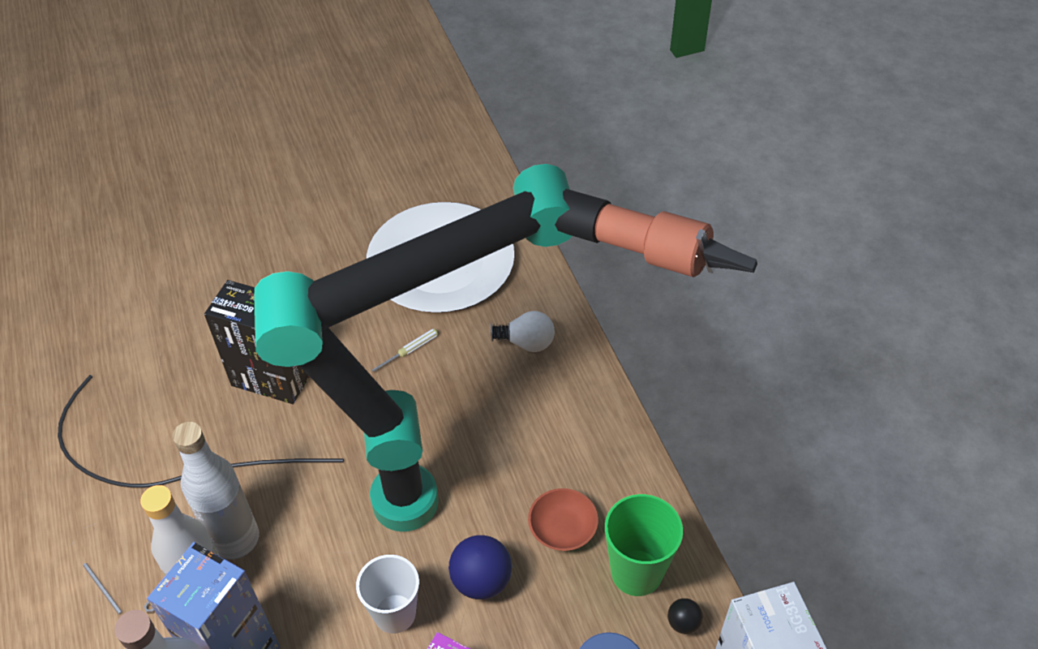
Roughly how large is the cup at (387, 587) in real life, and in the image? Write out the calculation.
Physical size ≈ 8.6 cm
Endpoints: (387, 555), (387, 632)
Size in pixels = 632 - 555 = 77 px
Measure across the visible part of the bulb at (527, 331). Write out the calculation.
Physical size ≈ 8.6 cm
Endpoints: (491, 331), (554, 331)
Size in pixels = 554 - 491 = 63 px
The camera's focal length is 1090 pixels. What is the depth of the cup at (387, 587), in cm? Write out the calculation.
Distance from the camera = focal length * physical size / size in pixels = 1090 * 8.6 / 77 = 121.7 cm
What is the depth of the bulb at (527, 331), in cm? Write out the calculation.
Distance from the camera = focal length * physical size / size in pixels = 1090 * 8.6 / 63 = 148.8 cm
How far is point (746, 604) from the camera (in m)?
1.076
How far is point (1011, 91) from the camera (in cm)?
319.3
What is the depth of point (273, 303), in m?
1.020
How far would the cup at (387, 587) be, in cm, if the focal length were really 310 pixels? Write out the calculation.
Distance from the camera = focal length * physical size / size in pixels = 310 * 8.6 / 77 = 34.6 cm
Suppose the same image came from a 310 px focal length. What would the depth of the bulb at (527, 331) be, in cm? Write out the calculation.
Distance from the camera = focal length * physical size / size in pixels = 310 * 8.6 / 63 = 42.3 cm
